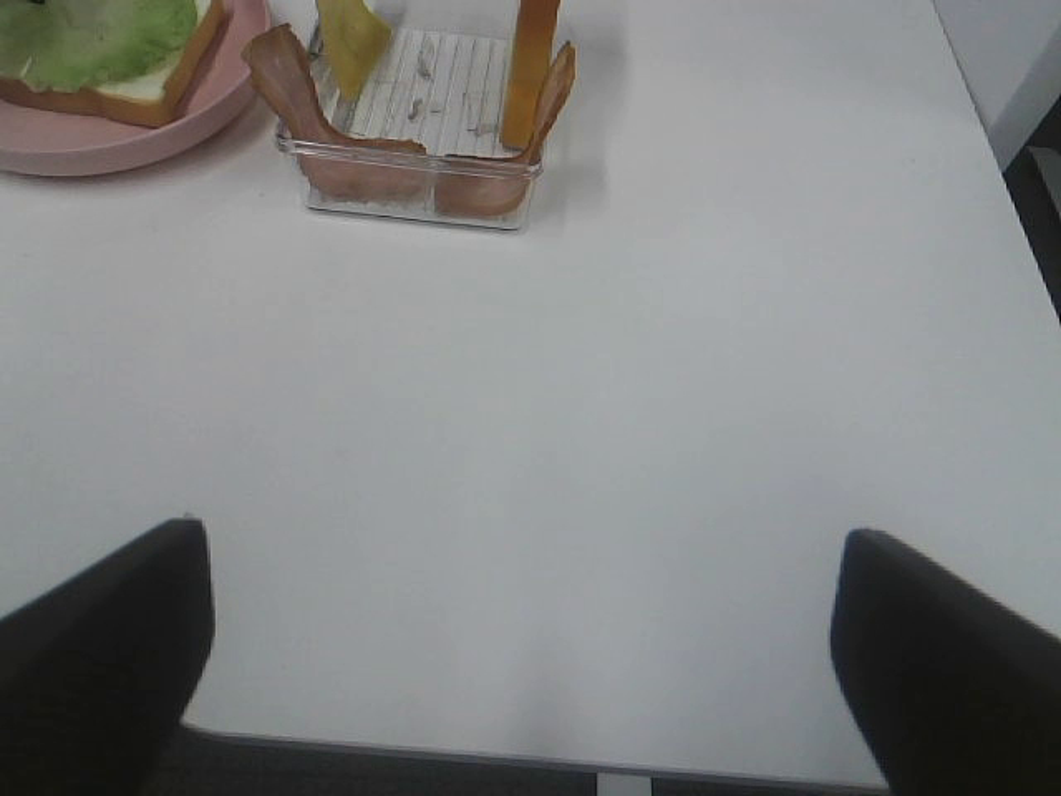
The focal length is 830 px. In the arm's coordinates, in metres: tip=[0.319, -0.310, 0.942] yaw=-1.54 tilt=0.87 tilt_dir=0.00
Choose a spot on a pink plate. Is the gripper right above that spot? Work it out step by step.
Pink plate: pixel (42, 141)
Going straight down, the gripper lands at: (499, 729)
Offset right in the picture ≈ -0.246 m
Offset up in the picture ≈ 0.293 m
Picture right, in the arm's axes = (cos(yaw), sin(yaw)) = (cos(-1.54), sin(-1.54)) = (0.031, -1.000)
Picture up, in the arm's axes = (-sin(yaw), cos(yaw)) = (1.000, 0.031)
Move = offset right * picture right + offset up * picture up = -0.246 * (0.031, -1.000) + 0.293 * (1.000, 0.031) = (0.285, 0.255) m
Goal = tip + move = (0.319, -0.310) + (0.285, 0.255) = (0.604, -0.055) m
Length of the move = sqrt(0.285^2 + 0.255^2) = 0.382 m
Lined up (within 0.02 m)? 0.382 >= 0.02, so no
